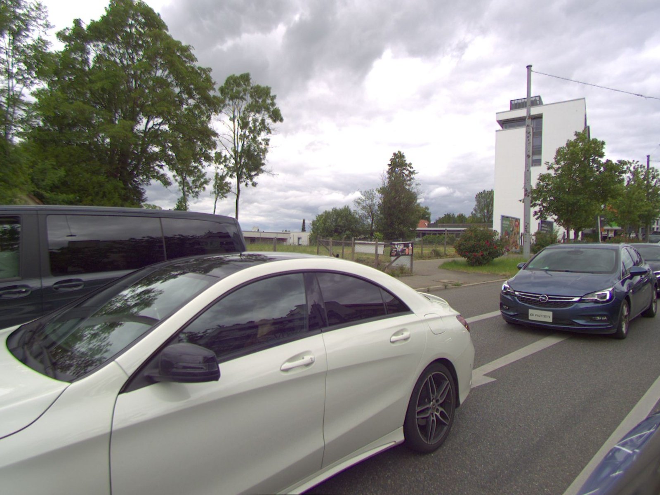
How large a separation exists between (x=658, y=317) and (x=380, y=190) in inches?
2415

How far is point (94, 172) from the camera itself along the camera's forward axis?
22001mm

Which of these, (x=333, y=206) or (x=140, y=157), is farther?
(x=333, y=206)

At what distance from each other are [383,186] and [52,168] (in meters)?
49.7

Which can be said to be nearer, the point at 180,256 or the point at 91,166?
the point at 180,256

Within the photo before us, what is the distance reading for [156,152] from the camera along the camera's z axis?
2338cm

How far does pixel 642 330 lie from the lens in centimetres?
715

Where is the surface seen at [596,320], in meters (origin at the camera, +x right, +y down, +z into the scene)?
(3.91, 1.04, 6.39)

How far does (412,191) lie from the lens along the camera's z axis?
62.3m

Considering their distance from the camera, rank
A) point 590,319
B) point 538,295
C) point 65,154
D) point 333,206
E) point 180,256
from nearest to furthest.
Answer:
point 180,256, point 590,319, point 538,295, point 65,154, point 333,206

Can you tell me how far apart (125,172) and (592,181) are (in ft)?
101

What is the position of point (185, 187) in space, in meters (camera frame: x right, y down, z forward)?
(-14.71, -5.86, 40.34)

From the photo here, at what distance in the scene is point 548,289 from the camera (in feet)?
22.1

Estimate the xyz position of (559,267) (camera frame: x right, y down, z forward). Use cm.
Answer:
(395, 33, 745)

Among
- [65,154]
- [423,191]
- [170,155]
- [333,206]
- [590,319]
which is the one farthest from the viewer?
[423,191]

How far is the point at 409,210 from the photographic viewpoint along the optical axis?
204ft

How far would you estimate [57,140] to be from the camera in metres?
21.8

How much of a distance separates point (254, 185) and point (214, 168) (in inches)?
370

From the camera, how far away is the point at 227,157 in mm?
40921

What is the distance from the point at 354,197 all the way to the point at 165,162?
38.9 m

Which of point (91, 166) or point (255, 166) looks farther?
point (255, 166)

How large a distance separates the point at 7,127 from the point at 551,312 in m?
12.0

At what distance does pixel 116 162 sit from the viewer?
24804mm
